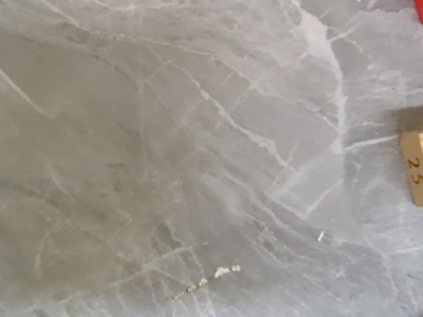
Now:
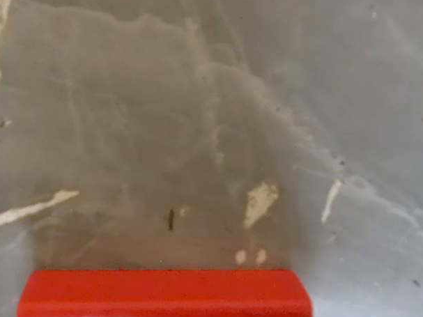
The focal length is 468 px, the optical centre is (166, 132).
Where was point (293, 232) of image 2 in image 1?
out of view
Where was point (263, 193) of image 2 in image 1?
out of view
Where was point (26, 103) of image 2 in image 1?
out of view
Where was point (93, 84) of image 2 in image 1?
out of view
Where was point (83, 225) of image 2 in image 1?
out of view
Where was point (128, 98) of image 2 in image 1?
out of view
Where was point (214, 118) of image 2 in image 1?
out of view
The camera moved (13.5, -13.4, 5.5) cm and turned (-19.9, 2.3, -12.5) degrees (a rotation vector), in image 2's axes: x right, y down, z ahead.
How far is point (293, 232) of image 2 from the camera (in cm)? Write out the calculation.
Match in image 1: out of view, so can't triangulate
Depth by eye ≈ 10.7 cm
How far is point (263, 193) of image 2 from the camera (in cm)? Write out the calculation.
Match in image 1: out of view, so can't triangulate
Depth by eye ≈ 10.5 cm
